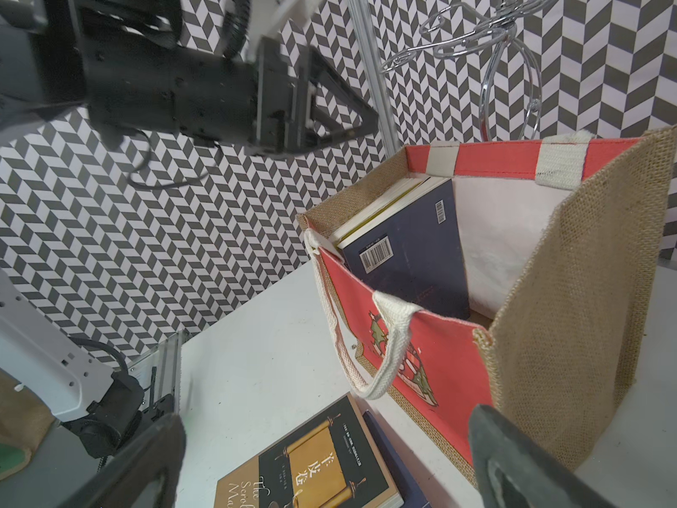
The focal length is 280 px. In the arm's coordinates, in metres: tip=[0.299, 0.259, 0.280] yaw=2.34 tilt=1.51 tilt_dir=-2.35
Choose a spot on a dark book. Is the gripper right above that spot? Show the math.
Dark book: at (395, 468)
Spot straight below the gripper: below the picture
Offset right in the picture ≈ 0.009 m
Offset up in the picture ≈ 0.106 m
Picture right, in the arm's axes = (cos(yaw), sin(yaw)) = (cos(2.34), sin(2.34)) = (-0.696, 0.718)
Picture up, in the arm's axes = (-sin(yaw), cos(yaw)) = (-0.718, -0.696)
Move = offset right * picture right + offset up * picture up = 0.009 * (-0.696, 0.718) + 0.106 * (-0.718, -0.696) = (-0.082, -0.067) m
Goal = tip + move = (0.299, 0.259) + (-0.082, -0.067) = (0.217, 0.192) m
Distance to move = sqrt((-0.082)^2 + (-0.067)^2) = 0.106 m
Lined up (within 0.02 m)? 0.106 >= 0.02, so no
